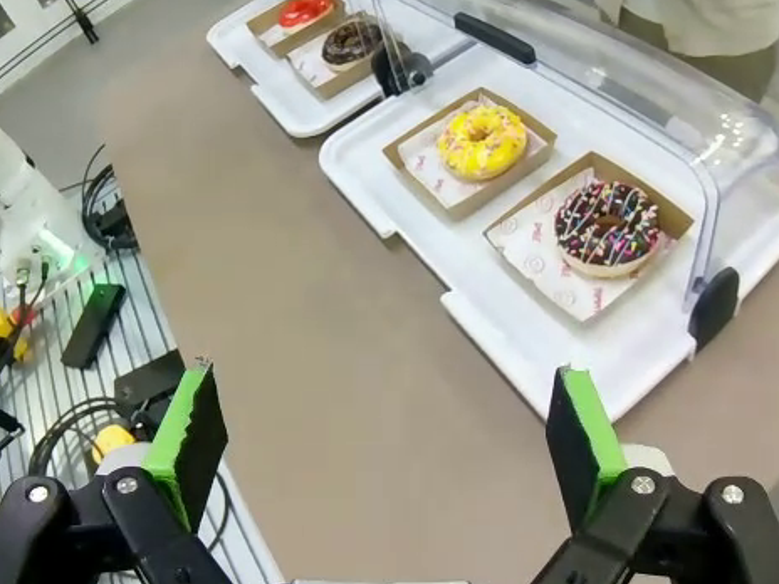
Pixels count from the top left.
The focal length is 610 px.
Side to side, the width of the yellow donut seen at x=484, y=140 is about 9.1 cm.
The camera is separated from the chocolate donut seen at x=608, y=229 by 48.9 cm.
